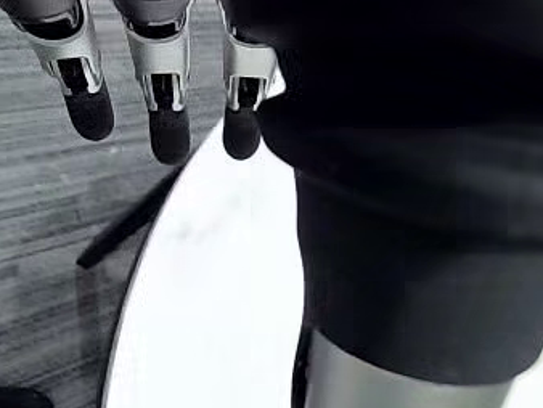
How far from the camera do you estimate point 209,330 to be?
280 mm

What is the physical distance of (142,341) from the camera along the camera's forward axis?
255 millimetres

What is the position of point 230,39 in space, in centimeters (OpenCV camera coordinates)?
(-1.3, -5.1, 15.3)

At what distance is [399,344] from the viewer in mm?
63

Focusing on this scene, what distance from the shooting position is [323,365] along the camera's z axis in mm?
73

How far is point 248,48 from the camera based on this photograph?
148mm

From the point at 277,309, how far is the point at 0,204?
1.553 ft

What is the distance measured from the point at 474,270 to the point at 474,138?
1.5 cm

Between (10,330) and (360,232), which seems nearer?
(360,232)

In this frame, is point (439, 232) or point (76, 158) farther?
point (76, 158)

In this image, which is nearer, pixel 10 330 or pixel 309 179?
pixel 309 179

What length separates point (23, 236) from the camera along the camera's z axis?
0.62 meters

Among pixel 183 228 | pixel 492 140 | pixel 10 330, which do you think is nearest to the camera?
pixel 492 140

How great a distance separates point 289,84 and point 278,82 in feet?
0.46

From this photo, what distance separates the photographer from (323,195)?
6.2cm

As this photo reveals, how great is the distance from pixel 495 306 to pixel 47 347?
2.121 ft

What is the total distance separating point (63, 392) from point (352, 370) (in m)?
0.63

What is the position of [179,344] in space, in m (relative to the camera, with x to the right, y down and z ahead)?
(-0.052, 0.079, 0.267)

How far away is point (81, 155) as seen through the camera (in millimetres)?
688

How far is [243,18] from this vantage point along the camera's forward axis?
0.06 m

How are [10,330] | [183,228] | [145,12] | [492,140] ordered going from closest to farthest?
[492,140] → [145,12] → [183,228] → [10,330]

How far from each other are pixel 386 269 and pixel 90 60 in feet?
0.45

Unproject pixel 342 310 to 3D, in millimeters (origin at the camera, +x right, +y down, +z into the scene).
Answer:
(10, 15, 66)
